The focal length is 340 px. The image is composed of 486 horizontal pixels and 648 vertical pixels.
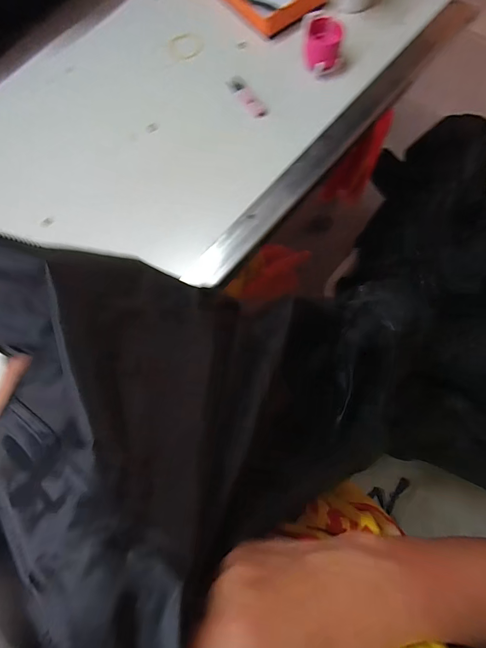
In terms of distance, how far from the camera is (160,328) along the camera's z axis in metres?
0.250

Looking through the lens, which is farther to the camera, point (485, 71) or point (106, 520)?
point (485, 71)

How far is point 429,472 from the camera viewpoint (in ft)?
3.649

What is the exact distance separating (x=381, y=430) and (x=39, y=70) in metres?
0.887

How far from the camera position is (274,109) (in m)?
0.642

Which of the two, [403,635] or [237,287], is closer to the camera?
[403,635]

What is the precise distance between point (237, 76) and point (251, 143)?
117 mm

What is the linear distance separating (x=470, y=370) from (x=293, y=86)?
74.2 centimetres

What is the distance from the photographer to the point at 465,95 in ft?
5.771

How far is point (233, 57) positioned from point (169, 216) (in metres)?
0.319

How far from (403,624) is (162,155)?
0.690m

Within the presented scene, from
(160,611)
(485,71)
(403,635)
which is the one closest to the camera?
(160,611)

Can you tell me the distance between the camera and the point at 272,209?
0.546 metres

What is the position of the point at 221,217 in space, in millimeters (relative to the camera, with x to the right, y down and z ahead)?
(-42, -207, 668)

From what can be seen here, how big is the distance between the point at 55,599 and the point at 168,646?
0.157 ft

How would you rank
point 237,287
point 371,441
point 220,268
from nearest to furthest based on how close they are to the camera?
point 371,441 < point 220,268 < point 237,287

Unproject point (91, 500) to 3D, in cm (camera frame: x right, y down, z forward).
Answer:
(-6.7, 7.8, 15.0)

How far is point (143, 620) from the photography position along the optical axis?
0.134m

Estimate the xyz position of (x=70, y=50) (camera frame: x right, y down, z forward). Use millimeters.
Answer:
(-338, -535, 671)

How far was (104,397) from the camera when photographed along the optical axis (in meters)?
0.177

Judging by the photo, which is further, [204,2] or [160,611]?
[204,2]

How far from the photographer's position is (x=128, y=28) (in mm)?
670

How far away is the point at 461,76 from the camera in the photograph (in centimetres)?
174.6
